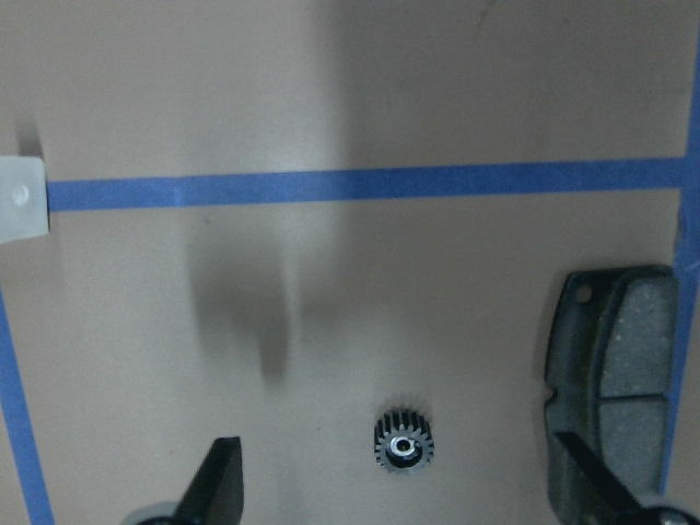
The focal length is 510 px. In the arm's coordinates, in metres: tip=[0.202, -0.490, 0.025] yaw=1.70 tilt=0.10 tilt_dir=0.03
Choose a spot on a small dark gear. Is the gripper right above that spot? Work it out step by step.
Small dark gear: at (405, 445)
Going straight down, the gripper lands at: (387, 403)
Gap right in the image ~ 0.006 m
Gap up in the image ~ -0.016 m
Image right, in the arm's axes = (cos(yaw), sin(yaw)) = (cos(1.70), sin(1.70)) = (-0.129, 0.992)
Image up, in the arm's axes = (-sin(yaw), cos(yaw)) = (-0.992, -0.129)
Move = gap right * image right + gap up * image up = 0.006 * (-0.129, 0.992) + (-0.016) * (-0.992, -0.129) = (0.015, 0.008) m
New position = tip + move = (0.202, -0.490) + (0.015, 0.008) = (0.217, -0.482) m
Distance to move = sqrt(0.015**2 + 0.008**2) = 0.017 m
Lined up (within 0.02 m)? 0.017 < 0.02, so yes
